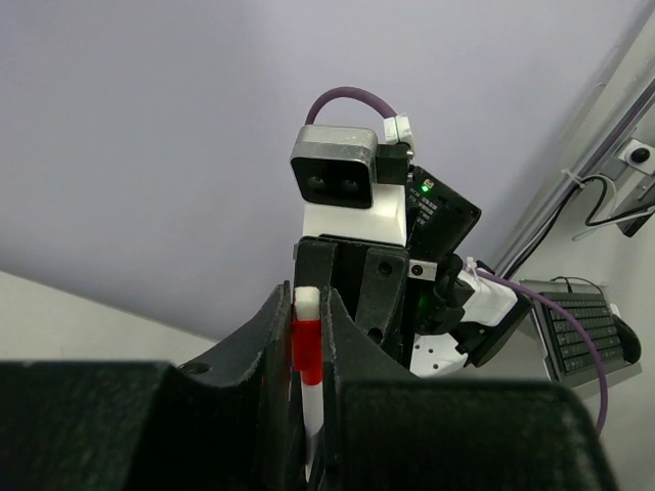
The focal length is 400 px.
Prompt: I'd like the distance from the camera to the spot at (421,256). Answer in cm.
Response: 28

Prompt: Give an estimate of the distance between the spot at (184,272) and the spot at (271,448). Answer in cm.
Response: 68

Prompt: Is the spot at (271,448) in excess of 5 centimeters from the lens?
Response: Yes

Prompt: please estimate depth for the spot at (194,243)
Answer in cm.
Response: 70

